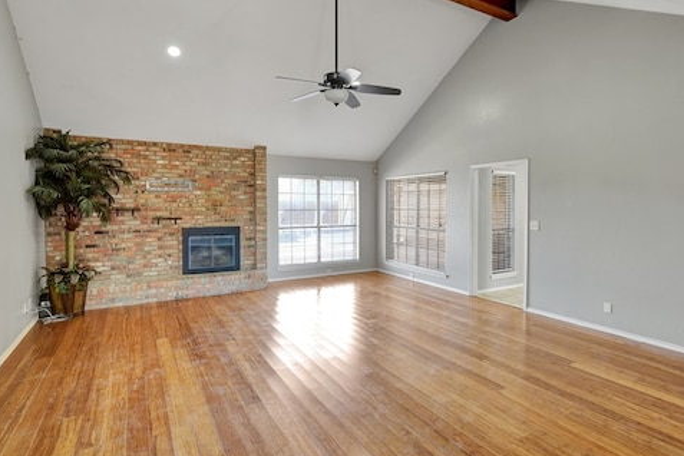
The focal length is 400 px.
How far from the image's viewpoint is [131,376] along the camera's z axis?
363cm

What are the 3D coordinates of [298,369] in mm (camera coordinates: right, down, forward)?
(-376, 1277, 3667)

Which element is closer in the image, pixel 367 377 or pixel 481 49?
pixel 367 377

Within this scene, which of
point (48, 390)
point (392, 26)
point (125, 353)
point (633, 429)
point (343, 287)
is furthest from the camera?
point (343, 287)

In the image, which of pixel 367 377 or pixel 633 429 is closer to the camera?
pixel 633 429

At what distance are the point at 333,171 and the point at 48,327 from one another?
5.20m

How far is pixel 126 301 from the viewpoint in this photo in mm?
6193

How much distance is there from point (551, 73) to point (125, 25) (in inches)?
206

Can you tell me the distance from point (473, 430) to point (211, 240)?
5471 mm

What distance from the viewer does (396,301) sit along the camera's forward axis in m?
6.04

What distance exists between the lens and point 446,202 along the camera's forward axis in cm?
681

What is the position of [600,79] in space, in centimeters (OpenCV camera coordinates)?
(304, -174, 441)

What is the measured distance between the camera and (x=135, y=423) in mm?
2850

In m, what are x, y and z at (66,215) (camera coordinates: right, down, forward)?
(-3.74, -0.18, 5.63)

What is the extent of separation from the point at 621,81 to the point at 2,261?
6636 millimetres

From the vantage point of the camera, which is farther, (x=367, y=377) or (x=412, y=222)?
(x=412, y=222)

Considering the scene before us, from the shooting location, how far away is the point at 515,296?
20.7 ft

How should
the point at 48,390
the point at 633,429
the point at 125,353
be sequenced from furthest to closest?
the point at 125,353, the point at 48,390, the point at 633,429

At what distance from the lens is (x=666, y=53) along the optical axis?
3.81 metres

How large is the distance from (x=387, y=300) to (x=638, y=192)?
355 cm

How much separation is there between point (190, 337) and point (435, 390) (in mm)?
2860

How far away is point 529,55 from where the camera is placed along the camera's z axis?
17.0 feet

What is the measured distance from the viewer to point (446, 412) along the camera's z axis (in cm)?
286
